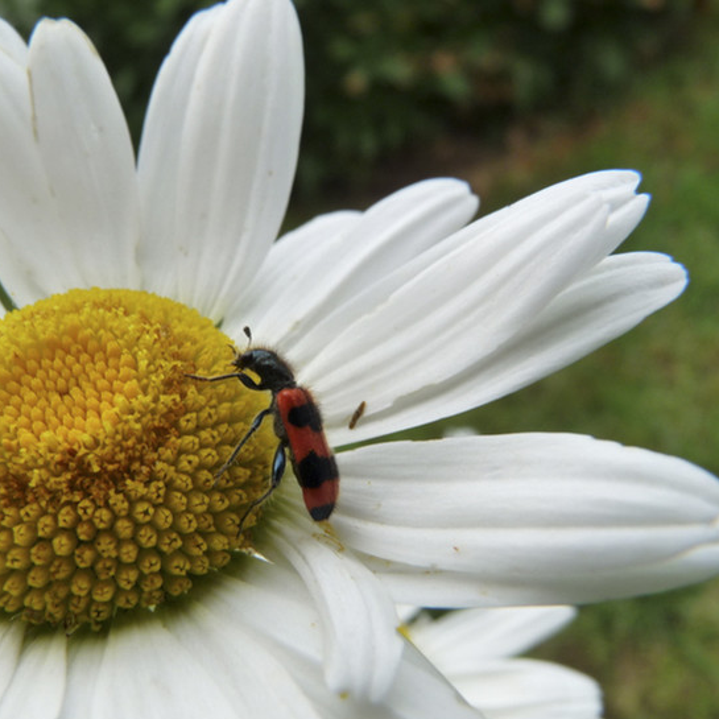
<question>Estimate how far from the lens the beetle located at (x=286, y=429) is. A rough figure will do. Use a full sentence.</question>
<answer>From the lens, the beetle located at (x=286, y=429) is about 9 centimeters away.</answer>
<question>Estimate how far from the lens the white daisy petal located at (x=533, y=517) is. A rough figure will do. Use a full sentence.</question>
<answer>From the viewpoint of this photo, the white daisy petal located at (x=533, y=517) is 8 centimeters away.</answer>
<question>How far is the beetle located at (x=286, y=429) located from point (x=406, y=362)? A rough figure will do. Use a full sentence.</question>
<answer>Going straight from the beetle located at (x=286, y=429) to point (x=406, y=362) covers 1 centimeter.</answer>
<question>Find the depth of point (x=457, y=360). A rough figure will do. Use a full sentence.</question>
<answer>In this image, the depth of point (x=457, y=360) is roughly 9 centimeters.</answer>
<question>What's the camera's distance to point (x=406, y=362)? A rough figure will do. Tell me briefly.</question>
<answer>Along the camera's viewing axis, point (x=406, y=362) is 9 centimeters out.</answer>
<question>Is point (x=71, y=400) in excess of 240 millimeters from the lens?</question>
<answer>No</answer>
